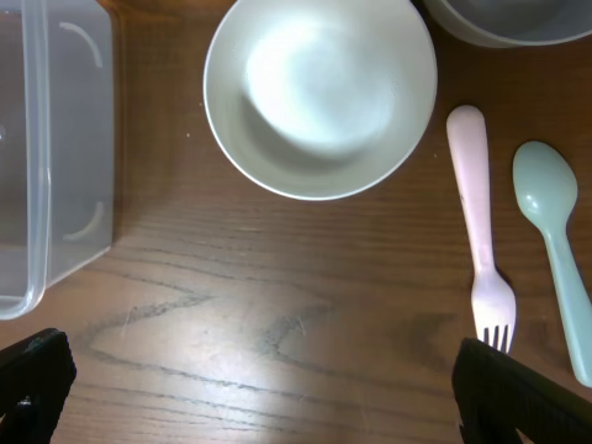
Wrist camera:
Centering the tool tip on the bowl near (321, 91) calls for a sideways translation of 3.9 cm to the right.
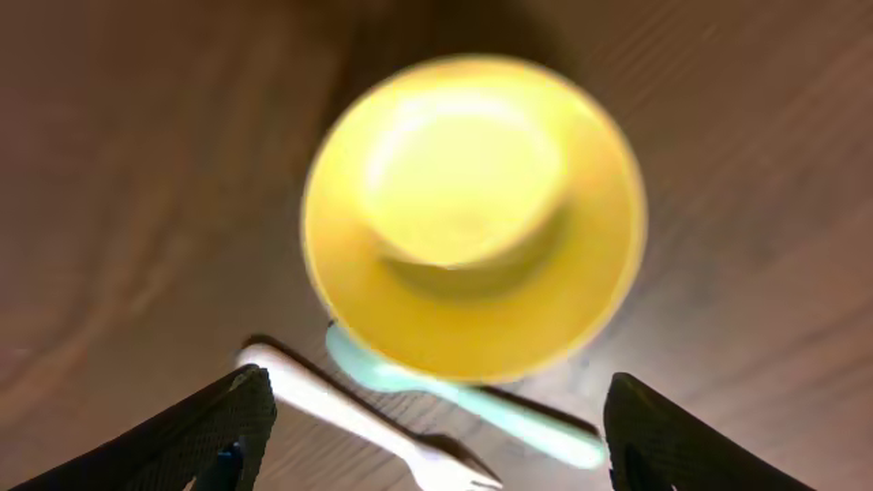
Centering the tool tip on the yellow bowl near (471, 205) calls for a sideways translation of 1.6 cm to the right.
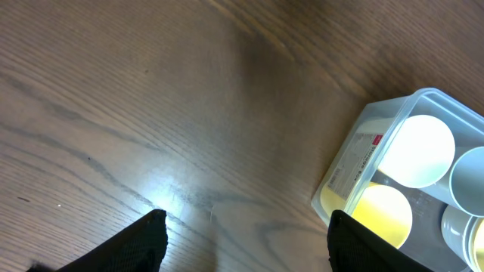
Centering the tool tip on the container near (355, 163) calls for a sideways translation of 12.3 cm to the right.
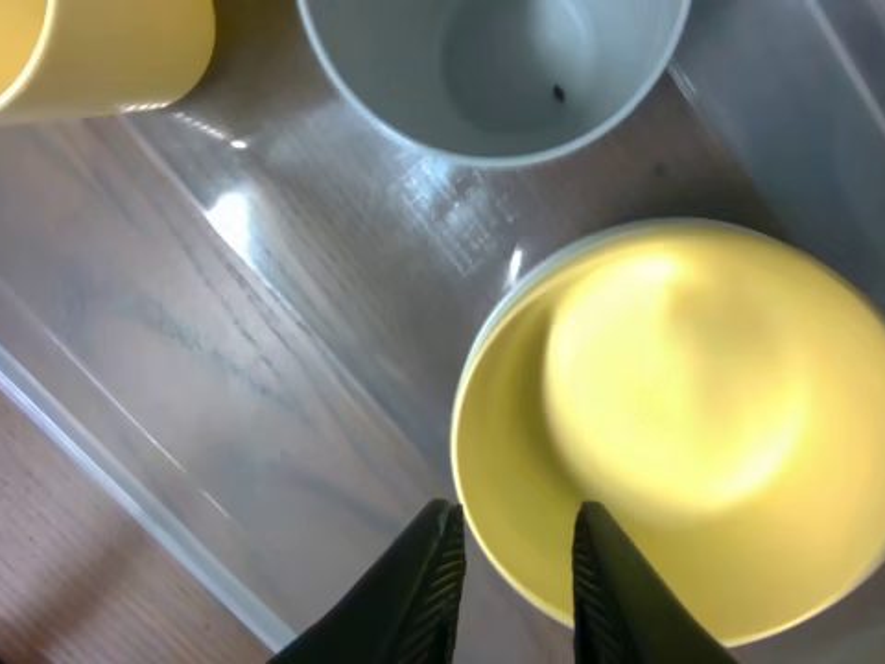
Centering the tool tip on the yellow bowl near (692, 434) calls for a sideways translation of 6.4 cm to the right.
